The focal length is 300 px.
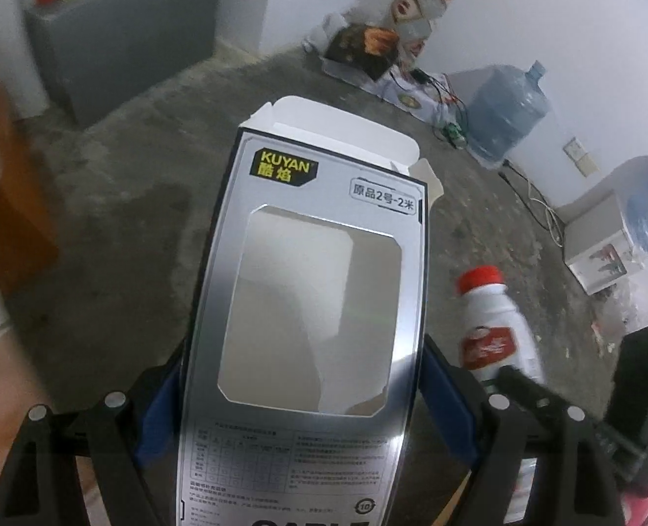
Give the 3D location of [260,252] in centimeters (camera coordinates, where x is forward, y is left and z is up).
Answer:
(9.6, 2.0, 0.3)

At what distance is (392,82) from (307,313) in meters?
1.098

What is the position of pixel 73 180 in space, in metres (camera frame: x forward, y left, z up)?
(0.555, 0.637, 0.215)

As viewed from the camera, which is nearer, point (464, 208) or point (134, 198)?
point (134, 198)

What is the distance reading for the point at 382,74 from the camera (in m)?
0.886

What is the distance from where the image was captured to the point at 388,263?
0.106 metres

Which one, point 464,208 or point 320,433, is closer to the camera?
point 320,433

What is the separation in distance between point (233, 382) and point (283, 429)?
21 millimetres

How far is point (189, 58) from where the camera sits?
767 mm

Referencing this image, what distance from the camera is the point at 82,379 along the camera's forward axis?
0.420 meters

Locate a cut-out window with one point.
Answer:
(308, 324)

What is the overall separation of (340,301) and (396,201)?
4.5cm

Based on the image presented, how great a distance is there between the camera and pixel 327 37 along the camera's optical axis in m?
0.968

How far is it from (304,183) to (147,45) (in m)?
0.913

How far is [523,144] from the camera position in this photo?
1.055m

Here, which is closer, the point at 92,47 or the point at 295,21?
the point at 92,47

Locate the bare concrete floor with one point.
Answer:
[131, 187]

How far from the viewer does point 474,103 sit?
0.963m

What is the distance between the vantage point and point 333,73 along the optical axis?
95.4 cm
